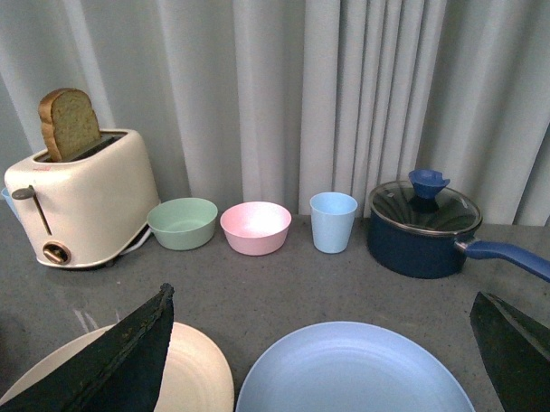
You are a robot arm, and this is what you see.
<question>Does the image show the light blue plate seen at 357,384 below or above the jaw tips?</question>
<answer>In the image, the light blue plate seen at 357,384 is below the jaw tips.</answer>
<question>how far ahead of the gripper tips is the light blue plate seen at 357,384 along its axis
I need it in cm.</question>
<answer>Around 16.6 centimetres forward.</answer>
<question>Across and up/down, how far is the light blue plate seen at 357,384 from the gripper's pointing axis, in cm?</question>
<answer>The alignment correction needed for the light blue plate seen at 357,384 in the gripper's frame is 6.3 centimetres to the right and 26.9 centimetres down.</answer>
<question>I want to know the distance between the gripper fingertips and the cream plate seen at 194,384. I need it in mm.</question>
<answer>Something like 329 millimetres.</answer>
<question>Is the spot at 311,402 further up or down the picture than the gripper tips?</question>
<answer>The spot at 311,402 is further down in the picture.</answer>
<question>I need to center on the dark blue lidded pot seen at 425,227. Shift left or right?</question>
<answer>For the dark blue lidded pot seen at 425,227, it's right.</answer>
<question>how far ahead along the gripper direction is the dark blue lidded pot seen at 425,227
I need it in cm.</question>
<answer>Roughly 35.3 centimetres ahead of the tips.</answer>
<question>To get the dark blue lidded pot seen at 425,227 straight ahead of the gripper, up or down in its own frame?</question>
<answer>In the gripper's own frame, the vertical direction toward the dark blue lidded pot seen at 425,227 is down.</answer>
